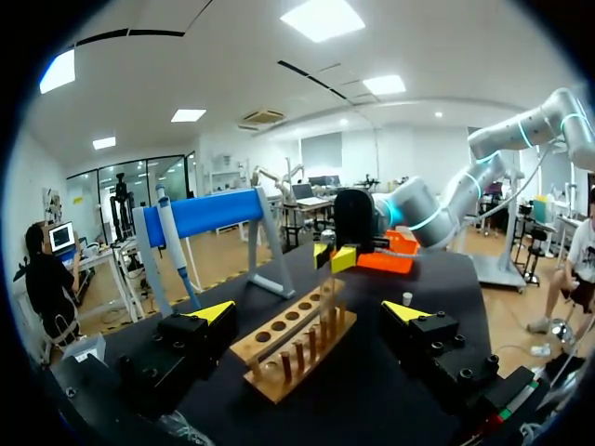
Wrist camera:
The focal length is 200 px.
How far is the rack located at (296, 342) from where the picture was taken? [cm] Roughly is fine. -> 24 centimeters
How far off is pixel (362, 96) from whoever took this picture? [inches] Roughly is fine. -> 114 inches
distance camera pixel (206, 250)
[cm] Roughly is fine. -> 321 centimeters
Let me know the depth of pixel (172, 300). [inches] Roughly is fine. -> 65 inches
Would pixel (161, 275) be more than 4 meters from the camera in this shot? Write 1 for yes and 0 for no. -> 0
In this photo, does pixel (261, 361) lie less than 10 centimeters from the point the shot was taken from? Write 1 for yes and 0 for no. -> 0
